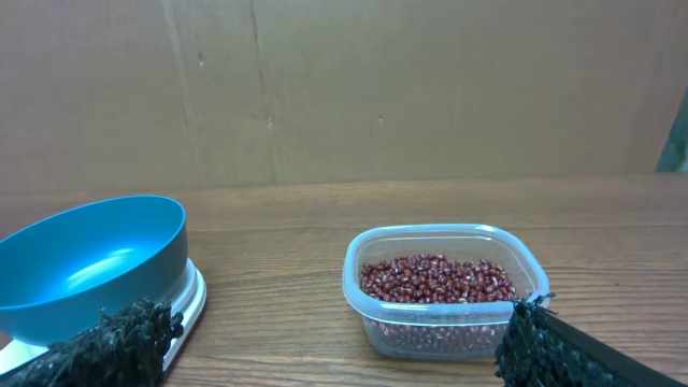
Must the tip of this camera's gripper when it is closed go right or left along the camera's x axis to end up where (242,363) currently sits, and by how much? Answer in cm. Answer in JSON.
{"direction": "left", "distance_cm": 8.5}

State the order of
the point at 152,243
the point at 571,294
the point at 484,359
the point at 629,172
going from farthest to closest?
the point at 629,172
the point at 152,243
the point at 571,294
the point at 484,359

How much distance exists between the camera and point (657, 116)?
0.548m

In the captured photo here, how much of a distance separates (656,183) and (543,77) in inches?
9.81

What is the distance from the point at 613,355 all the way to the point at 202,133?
0.639 metres

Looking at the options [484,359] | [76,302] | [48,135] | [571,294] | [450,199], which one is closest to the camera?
[76,302]

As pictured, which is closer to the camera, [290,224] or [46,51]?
[290,224]

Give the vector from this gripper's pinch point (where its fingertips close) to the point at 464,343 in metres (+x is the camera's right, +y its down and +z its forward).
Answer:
(0.094, 0.080, 0.168)

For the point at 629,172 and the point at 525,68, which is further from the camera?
the point at 629,172

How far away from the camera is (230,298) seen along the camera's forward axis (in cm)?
37.5

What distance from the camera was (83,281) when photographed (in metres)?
0.350

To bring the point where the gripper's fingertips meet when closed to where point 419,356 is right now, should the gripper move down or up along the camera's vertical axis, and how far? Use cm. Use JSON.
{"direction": "down", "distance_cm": 9.8}

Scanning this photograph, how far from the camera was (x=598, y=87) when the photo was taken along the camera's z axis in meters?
0.536

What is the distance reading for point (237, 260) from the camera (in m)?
0.436

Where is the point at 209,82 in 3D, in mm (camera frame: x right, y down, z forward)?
(-219, -182, 577)

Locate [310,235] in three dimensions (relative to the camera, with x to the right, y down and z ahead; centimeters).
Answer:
(-4.2, 6.0, 47.7)

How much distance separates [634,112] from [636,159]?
8.4 cm

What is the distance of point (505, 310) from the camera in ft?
0.785

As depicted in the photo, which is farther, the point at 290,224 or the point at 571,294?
the point at 290,224

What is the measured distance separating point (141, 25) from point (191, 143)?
0.199 m

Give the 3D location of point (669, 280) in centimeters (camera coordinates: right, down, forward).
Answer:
(33.5, 9.0, 35.3)

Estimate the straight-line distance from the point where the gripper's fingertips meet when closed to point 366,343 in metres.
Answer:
0.238

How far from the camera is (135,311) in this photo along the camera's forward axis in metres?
0.081

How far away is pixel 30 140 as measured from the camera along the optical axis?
64.3cm

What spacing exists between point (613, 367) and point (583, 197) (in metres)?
0.560

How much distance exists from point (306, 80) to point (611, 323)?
1.617 ft

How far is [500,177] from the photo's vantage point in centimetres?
60.6
